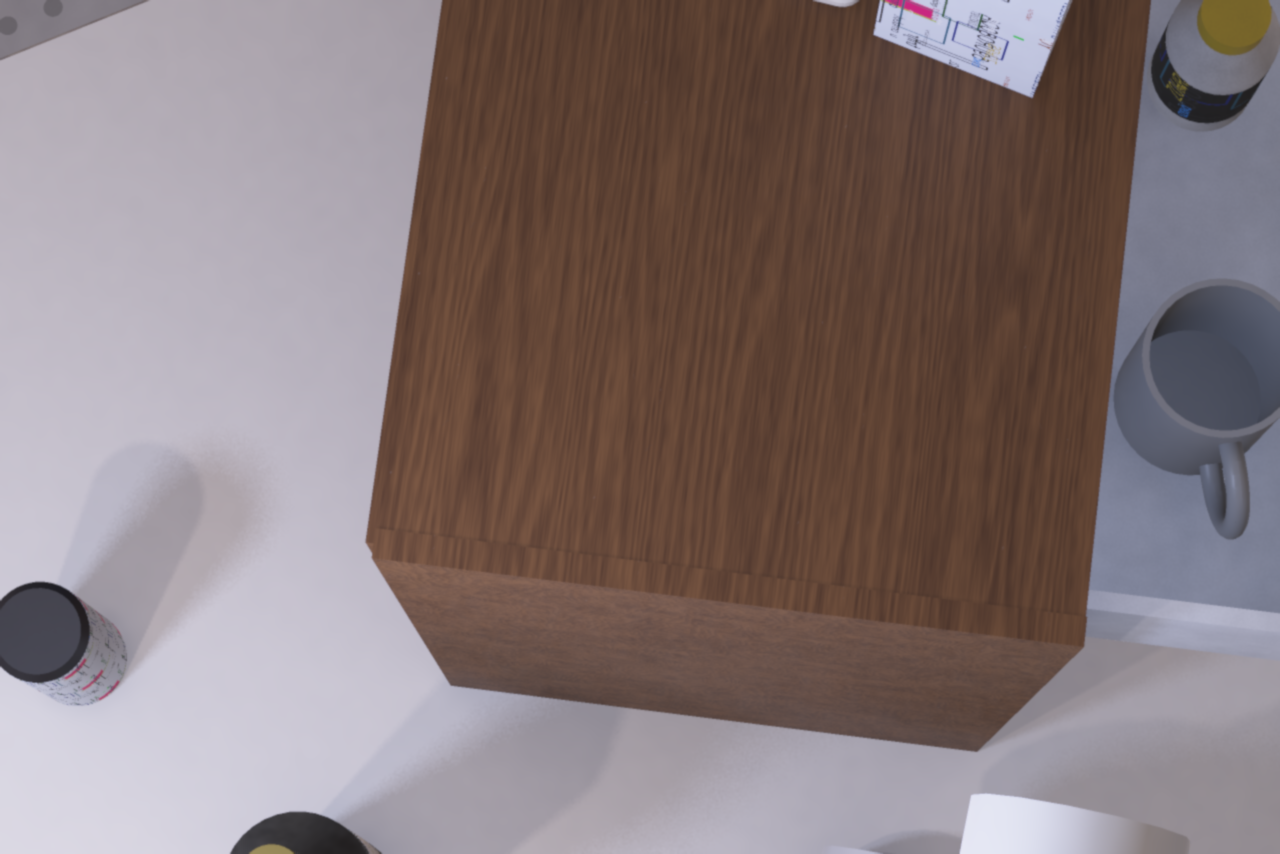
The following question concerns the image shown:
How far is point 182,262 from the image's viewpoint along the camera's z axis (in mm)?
2001

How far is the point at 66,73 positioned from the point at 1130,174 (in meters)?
0.770

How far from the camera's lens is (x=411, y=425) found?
145.8 centimetres

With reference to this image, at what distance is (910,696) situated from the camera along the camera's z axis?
67.29 inches

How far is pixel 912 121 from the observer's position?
4.850 ft

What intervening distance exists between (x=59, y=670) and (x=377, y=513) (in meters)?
0.432

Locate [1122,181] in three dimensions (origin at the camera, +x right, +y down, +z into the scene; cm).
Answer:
(20.1, -10.2, 147.3)

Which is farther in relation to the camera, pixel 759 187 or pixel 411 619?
pixel 411 619

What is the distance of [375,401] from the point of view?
1986 millimetres

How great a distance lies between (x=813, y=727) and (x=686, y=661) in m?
0.262

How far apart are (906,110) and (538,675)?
0.474 metres

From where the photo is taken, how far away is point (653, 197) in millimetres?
1474

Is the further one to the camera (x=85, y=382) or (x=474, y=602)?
(x=85, y=382)

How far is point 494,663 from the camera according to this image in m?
1.807

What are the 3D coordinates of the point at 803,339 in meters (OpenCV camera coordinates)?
(0.068, -0.036, 1.463)

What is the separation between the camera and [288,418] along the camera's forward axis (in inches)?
78.16

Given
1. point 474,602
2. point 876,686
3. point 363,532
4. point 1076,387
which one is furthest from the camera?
point 363,532
